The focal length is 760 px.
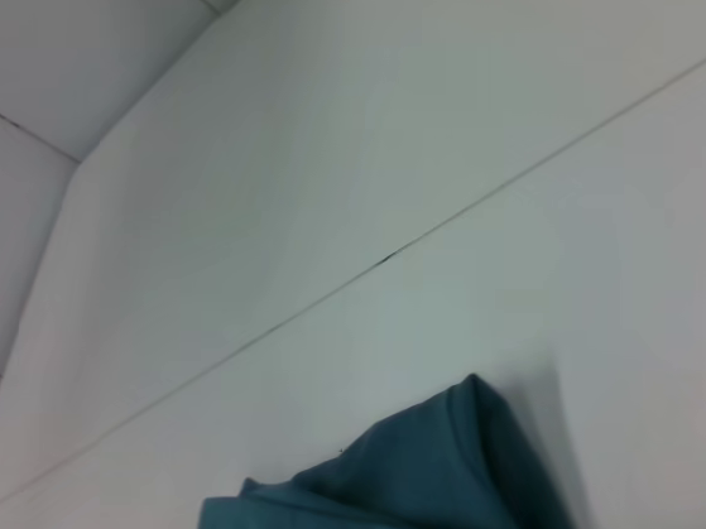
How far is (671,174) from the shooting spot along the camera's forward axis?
0.33 m

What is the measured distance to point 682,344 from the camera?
289 millimetres

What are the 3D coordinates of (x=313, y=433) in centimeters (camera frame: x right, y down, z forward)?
(-2.2, 9.6, 43.3)

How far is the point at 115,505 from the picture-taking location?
57.8 centimetres

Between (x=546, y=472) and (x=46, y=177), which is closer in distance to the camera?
(x=546, y=472)

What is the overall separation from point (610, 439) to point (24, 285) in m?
0.98

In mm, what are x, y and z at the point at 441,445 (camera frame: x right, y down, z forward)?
(36, 73, 311)

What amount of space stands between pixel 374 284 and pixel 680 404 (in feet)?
0.69

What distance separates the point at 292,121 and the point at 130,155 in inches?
16.70

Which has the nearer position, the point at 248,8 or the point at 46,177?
the point at 248,8

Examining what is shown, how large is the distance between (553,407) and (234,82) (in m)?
0.61

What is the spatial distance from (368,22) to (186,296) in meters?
0.28

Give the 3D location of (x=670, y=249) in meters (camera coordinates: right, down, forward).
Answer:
(0.128, -0.006, 0.312)

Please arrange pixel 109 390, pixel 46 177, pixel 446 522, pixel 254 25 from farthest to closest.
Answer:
pixel 46 177
pixel 254 25
pixel 109 390
pixel 446 522

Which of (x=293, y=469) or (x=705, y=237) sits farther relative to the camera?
(x=293, y=469)

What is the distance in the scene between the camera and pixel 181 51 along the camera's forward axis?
1.04 m

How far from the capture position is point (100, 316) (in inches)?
31.77

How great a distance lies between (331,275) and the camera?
498 millimetres

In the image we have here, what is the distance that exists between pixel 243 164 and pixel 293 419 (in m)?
0.32

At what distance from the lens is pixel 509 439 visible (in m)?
0.31

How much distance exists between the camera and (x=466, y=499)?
293 millimetres

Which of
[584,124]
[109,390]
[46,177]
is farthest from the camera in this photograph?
[46,177]

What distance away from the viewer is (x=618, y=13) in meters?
0.41
